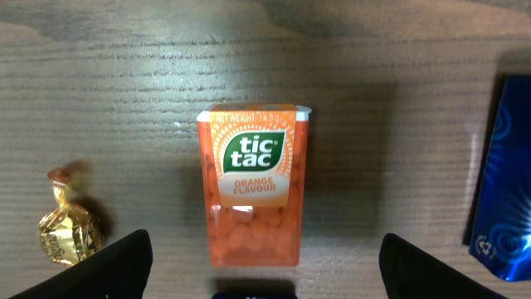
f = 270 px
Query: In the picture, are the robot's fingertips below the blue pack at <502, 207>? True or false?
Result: True.
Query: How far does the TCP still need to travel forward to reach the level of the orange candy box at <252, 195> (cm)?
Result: Around 1.0cm.
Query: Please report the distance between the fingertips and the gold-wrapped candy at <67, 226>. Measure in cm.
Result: Around 7.5cm.
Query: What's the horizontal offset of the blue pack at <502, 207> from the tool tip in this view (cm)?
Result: 8.9cm to the right.
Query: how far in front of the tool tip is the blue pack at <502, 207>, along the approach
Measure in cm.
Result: Around 1.5cm.
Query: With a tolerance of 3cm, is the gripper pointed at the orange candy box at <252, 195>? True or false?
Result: True.
